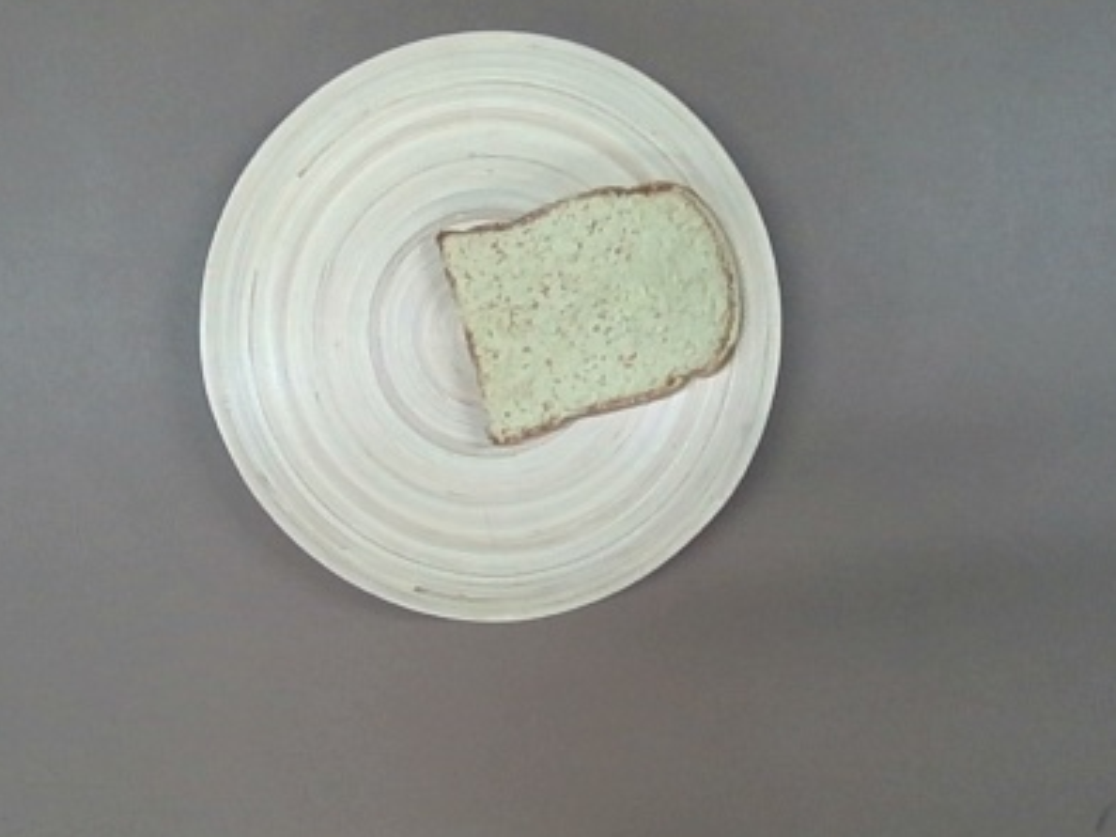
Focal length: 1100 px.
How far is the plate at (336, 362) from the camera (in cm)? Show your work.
Actual size ≈ 30.3 cm
Edges: (490, 32), (490, 618)
Apparent size = 618 − 32 = 586 px
Depth = focal length × actual size ÷ apparent size = 1100 × 30.3 ÷ 586 = 56.9 cm
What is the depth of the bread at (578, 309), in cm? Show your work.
Actual size ≈ 14.1 cm
Edges: (468, 341), (733, 265)
Apparent size = √((733 − 468)² + (341 − 265)²) = 276 px
Depth = focal length × actual size ÷ apparent size = 1100 × 14.1 ÷ 276 = 56.2 cm
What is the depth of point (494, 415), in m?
0.584
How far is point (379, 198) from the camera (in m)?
0.578
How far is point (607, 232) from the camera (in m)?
0.558
